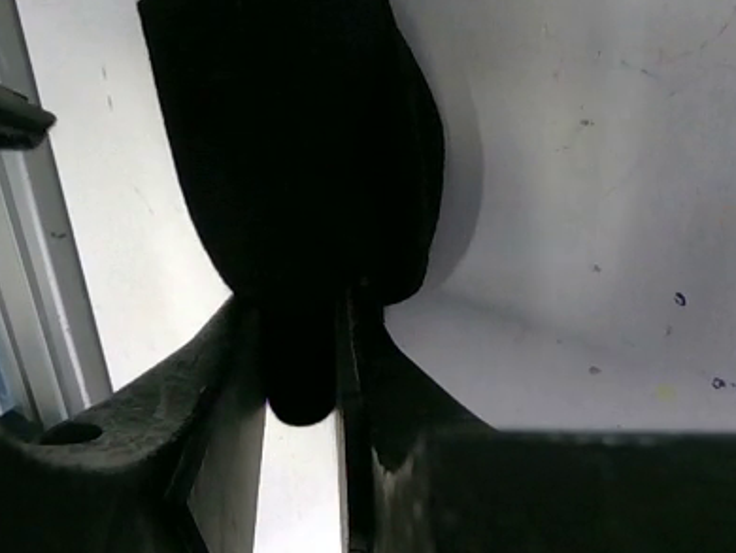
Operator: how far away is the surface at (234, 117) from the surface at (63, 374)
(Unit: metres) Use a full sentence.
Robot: The 3D distance between the surface at (63, 374) and the surface at (234, 117) comes to 0.191 m.
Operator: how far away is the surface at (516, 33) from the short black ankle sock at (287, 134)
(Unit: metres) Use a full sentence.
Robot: The 3D distance between the short black ankle sock at (287, 134) and the surface at (516, 33) comes to 0.038 m.
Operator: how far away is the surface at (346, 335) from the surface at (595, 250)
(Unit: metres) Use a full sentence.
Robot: The 3D distance between the surface at (595, 250) and the surface at (346, 335) comes to 0.042 m.
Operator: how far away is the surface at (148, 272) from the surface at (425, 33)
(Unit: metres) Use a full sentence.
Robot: The 3D distance between the surface at (425, 33) and the surface at (148, 272) comes to 0.117 m.
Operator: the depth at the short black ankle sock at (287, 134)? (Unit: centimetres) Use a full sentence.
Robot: Relative to the camera, the short black ankle sock at (287, 134) sits at a depth of 11.4 cm.
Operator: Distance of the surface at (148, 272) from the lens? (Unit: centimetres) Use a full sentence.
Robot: The range from the camera to the surface at (148, 272) is 20.5 cm.
